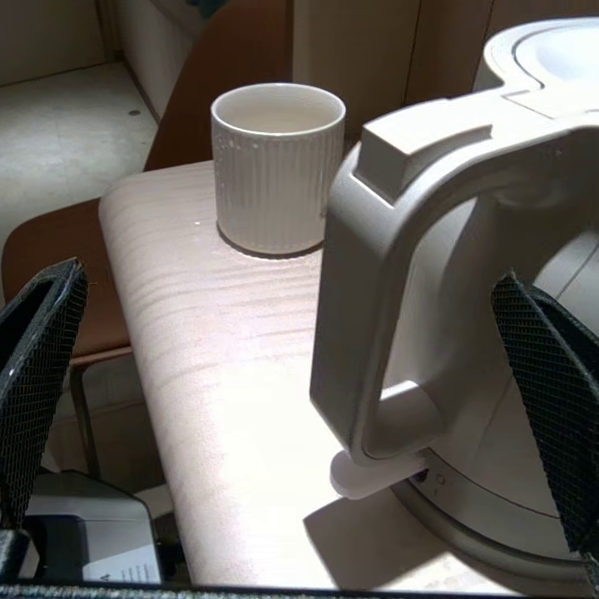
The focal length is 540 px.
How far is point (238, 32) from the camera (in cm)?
90.9
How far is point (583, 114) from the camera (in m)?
0.140
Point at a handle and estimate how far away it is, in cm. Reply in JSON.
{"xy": [367, 316], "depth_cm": 15.2}
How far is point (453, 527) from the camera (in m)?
0.246
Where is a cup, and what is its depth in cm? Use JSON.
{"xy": [278, 167], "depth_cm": 37.5}
